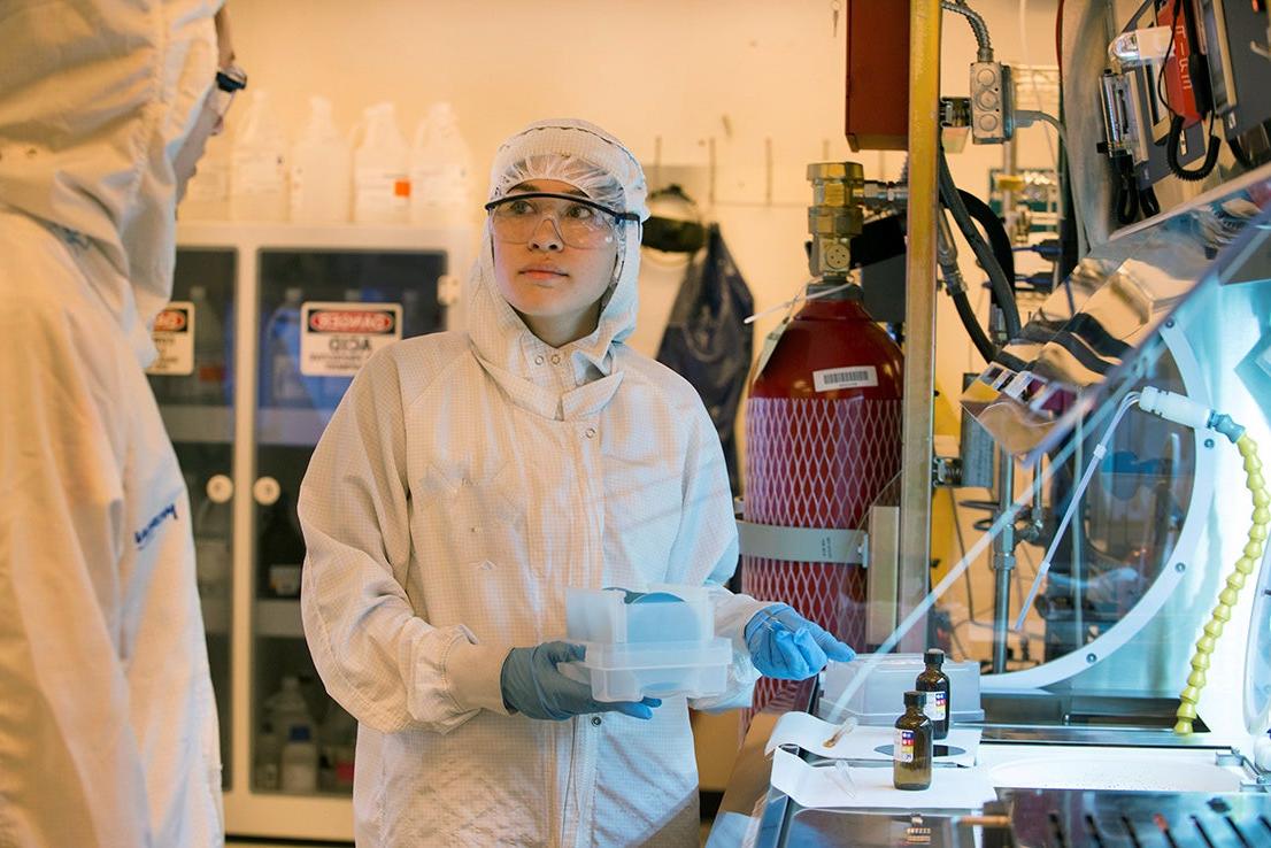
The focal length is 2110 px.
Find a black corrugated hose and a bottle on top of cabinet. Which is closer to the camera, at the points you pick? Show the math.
Black corrugated hose: pixel (983, 247), depth ~ 300.2 cm
Bottle on top of cabinet: pixel (260, 166), depth ~ 425.0 cm
Comparison: 300.2 < 425.0
Closer: black corrugated hose
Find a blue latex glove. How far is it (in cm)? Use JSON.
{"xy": [555, 688], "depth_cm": 253.2}
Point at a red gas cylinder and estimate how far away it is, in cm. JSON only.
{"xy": [822, 457], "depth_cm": 301.7}
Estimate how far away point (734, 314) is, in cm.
417.9
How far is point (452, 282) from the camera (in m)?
4.245
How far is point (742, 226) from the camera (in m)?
4.169
